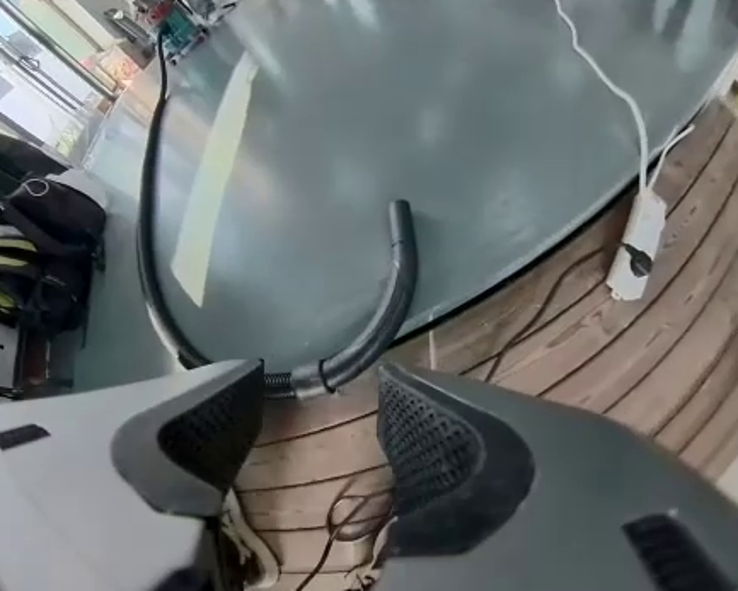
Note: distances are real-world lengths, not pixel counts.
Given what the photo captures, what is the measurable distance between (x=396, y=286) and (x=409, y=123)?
36.0cm

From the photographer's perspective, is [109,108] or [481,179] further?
[109,108]

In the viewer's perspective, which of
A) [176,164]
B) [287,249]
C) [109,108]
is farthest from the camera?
[109,108]

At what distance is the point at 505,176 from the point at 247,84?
0.89 metres

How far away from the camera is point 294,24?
2.333 feet

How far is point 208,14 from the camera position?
1.10 metres

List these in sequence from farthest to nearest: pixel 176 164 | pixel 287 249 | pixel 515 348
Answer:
1. pixel 176 164
2. pixel 287 249
3. pixel 515 348

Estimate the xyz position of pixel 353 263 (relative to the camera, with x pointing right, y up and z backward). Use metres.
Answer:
(-0.026, 0.055, -0.437)

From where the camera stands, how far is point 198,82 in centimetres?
78.9

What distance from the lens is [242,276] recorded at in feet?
1.55

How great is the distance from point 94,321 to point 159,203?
0.46m

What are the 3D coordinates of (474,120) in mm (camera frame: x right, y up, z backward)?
(232, 343, -440)

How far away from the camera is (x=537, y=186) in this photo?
0.40m

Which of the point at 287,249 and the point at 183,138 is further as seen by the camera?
the point at 183,138

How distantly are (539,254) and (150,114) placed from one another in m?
1.80

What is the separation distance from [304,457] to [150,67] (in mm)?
3810

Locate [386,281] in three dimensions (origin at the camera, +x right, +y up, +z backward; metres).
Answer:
(0.028, 0.022, -0.420)

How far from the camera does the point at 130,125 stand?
0.96m

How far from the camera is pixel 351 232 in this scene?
44.9 cm

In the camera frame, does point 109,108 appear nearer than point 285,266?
No

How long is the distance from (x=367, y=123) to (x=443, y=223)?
298 millimetres

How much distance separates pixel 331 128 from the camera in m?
0.51

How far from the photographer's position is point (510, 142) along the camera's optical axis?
0.42 metres
